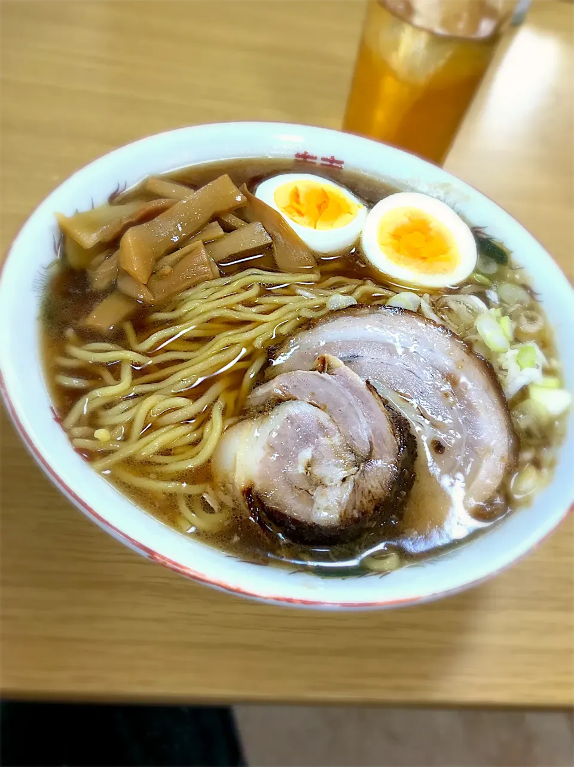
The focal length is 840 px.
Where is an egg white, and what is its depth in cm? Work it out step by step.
Pixel: (433, 211)
Edges: (365, 222), (476, 260)
Size in pixels = sqrt((476 - 365)^2 + (260 - 222)^2) = 117 px
Real size ≈ 4.6 cm
Distance from the camera = focal length * real size / size in pixels = 840 * 4.6 / 117 = 33.0 cm
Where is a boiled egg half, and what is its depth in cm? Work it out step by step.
Pixel: (419, 241)
Edges: (367, 221), (474, 263)
Size in pixels = sqrt((474 - 367)^2 + (263 - 221)^2) = 115 px
Real size ≈ 4.6 cm
Distance from the camera = focal length * real size / size in pixels = 840 * 4.6 / 115 = 33.6 cm
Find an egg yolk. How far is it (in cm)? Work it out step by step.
Pixel: (314, 205)
Edges: (273, 195), (356, 214)
Size in pixels = sqrt((356 - 273)^2 + (214 - 195)^2) = 85 px
Real size ≈ 3.4 cm
Distance from the camera = focal length * real size / size in pixels = 840 * 3.4 / 85 = 33.6 cm
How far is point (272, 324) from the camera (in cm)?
31.2
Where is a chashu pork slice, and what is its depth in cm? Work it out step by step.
Pixel: (422, 392)
Edges: (327, 316), (509, 465)
Size in pixels = sqrt((509 - 327)^2 + (465 - 316)^2) = 235 px
Real size ≈ 8.0 cm
Distance from the camera = focal length * real size / size in pixels = 840 * 8.0 / 235 = 28.6 cm
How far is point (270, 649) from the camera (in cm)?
26.0
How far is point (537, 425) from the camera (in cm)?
28.8
